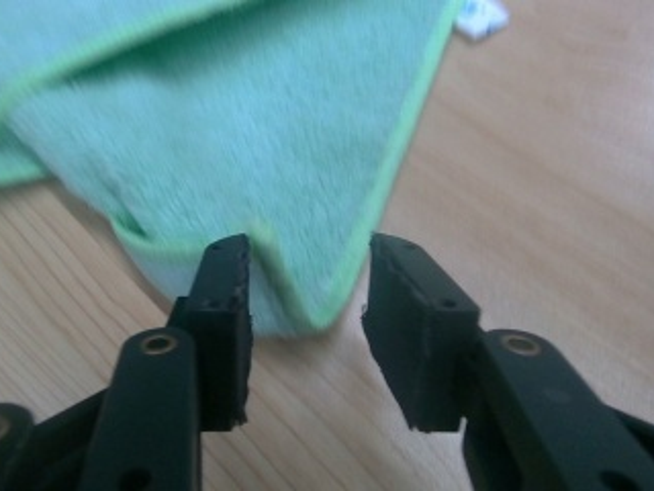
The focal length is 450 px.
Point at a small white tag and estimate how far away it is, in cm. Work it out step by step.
Pixel: (483, 21)
Endpoints: (456, 20), (507, 20)
Size in the image = 507 - 456 = 51 px
True size ≈ 2.1 cm
Distance from the camera = focal length · true size / size in the image = 450 · 2.1 / 51 = 18.5 cm
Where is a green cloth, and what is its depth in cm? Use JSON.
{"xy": [215, 113], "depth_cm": 18.0}
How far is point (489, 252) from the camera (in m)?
0.146
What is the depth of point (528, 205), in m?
0.151
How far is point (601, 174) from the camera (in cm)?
15.3
